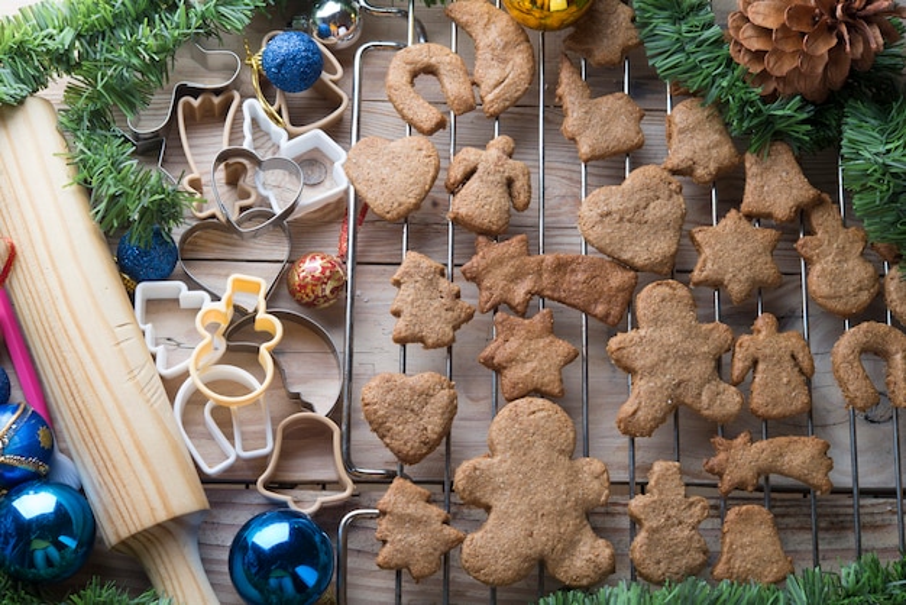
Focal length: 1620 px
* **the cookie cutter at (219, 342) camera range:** 88.1 centimetres
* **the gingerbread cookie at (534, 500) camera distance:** 85.3 centimetres
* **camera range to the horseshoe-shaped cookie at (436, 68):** 91.2 centimetres
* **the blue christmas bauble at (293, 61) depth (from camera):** 90.5 centimetres
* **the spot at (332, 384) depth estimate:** 90.6 centimetres
